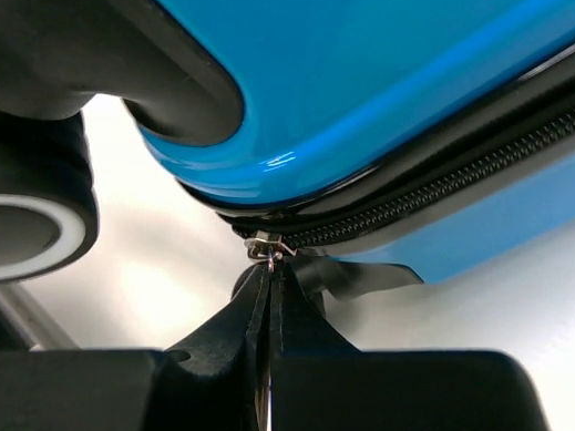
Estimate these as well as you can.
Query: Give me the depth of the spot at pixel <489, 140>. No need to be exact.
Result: 13cm
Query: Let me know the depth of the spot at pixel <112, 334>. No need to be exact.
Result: 33cm
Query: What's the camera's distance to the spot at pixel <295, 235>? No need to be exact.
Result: 14cm
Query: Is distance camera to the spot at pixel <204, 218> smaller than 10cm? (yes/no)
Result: no
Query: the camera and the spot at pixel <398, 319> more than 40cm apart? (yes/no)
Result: no
